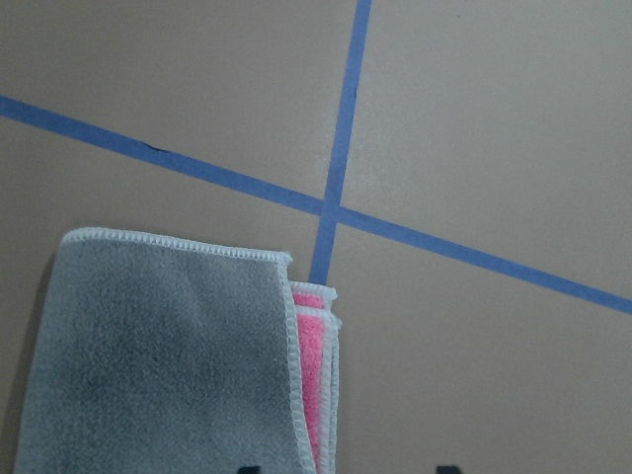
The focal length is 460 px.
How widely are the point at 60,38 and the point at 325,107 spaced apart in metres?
0.15

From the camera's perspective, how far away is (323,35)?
0.29 meters

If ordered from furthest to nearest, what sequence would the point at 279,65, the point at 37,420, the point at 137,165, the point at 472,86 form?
the point at 472,86 > the point at 279,65 > the point at 137,165 > the point at 37,420

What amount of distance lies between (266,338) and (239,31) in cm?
18.1

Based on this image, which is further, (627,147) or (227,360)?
(627,147)

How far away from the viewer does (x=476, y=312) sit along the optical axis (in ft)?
0.88

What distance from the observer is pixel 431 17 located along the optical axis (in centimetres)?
33.1

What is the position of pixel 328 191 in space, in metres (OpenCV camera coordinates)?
(0.007, -0.027, 0.260)

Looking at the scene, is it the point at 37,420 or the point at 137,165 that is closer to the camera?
the point at 37,420

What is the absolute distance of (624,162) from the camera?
353 mm

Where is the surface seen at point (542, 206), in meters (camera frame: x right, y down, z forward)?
(0.154, -0.022, 0.311)

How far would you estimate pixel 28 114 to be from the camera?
0.718 ft

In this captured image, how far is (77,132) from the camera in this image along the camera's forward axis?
22.4 centimetres

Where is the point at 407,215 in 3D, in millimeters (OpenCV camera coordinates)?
(54, -14, 273)

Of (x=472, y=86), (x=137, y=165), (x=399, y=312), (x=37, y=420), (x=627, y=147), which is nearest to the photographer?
(x=37, y=420)

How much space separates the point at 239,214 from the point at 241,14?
0.425ft

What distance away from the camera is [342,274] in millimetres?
247

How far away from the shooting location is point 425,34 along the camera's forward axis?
32.4cm

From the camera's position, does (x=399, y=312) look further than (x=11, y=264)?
Yes

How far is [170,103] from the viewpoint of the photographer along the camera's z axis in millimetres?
245

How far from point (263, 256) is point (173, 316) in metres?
0.05

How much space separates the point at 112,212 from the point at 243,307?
7.7 centimetres

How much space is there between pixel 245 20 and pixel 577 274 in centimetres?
26.7
